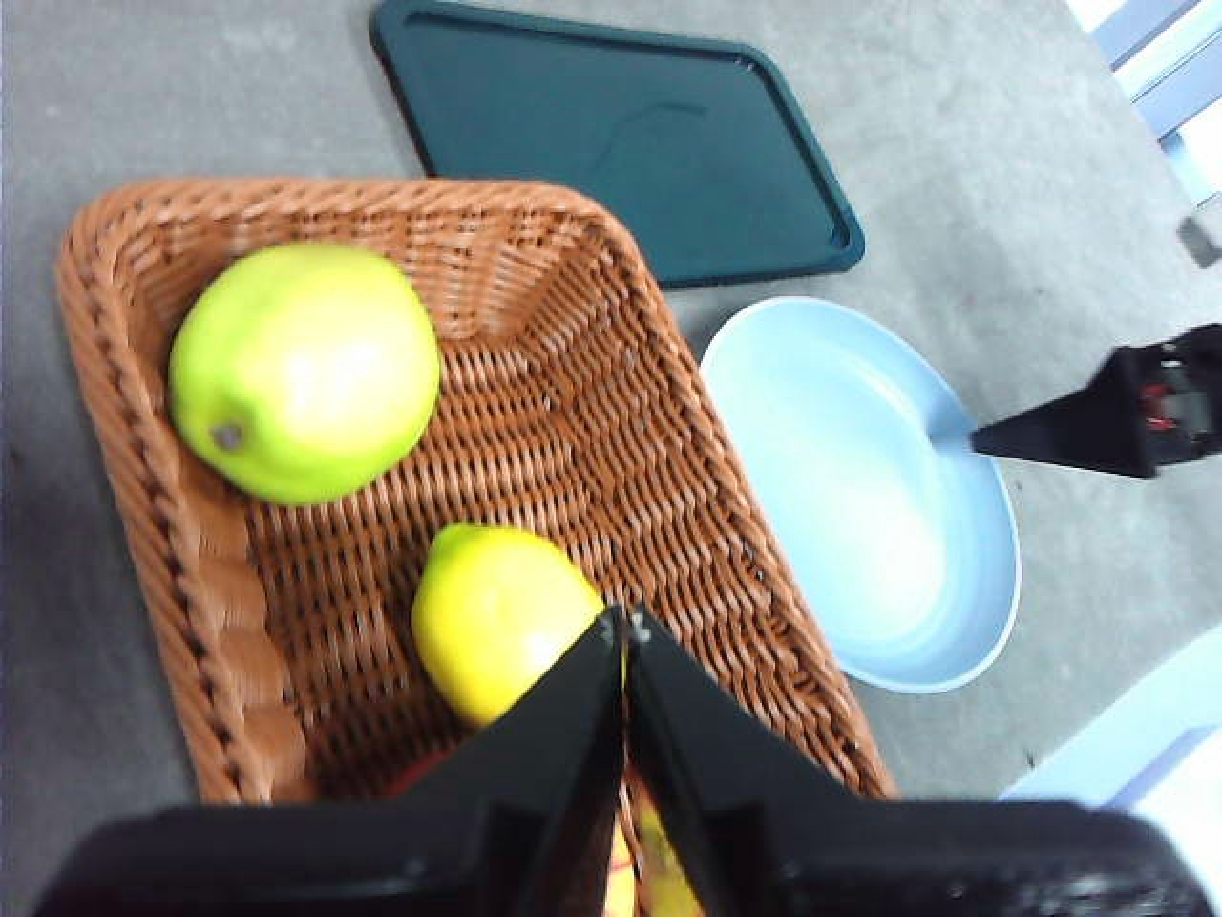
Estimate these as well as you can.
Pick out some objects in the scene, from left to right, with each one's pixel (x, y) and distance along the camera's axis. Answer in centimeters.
yellow lemon: [302, 373], 23.1 cm
yellow lemon: [495, 608], 25.1 cm
brown wicker basket: [575, 411], 35.4 cm
dark green tray: [703, 149], 49.4 cm
light blue plate: [900, 537], 44.6 cm

